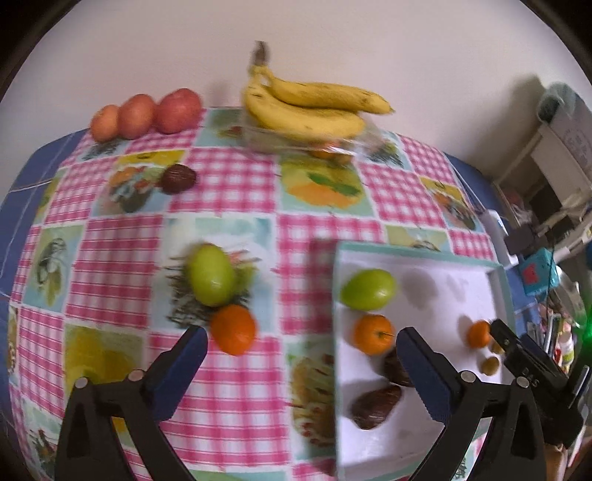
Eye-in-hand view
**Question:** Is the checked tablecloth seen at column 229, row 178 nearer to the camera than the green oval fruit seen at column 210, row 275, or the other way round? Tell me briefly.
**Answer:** The green oval fruit is closer.

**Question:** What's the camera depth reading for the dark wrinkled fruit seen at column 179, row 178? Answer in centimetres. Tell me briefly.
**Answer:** Around 20.3 cm.

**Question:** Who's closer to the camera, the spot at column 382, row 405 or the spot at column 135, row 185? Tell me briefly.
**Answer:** The spot at column 382, row 405, I think.

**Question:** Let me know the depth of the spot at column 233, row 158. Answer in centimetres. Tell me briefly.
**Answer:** Its depth is about 26.3 cm.

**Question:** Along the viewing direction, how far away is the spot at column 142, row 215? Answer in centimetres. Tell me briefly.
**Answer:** I'd say 20.4 cm.

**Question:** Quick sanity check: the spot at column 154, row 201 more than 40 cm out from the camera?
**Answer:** Nope

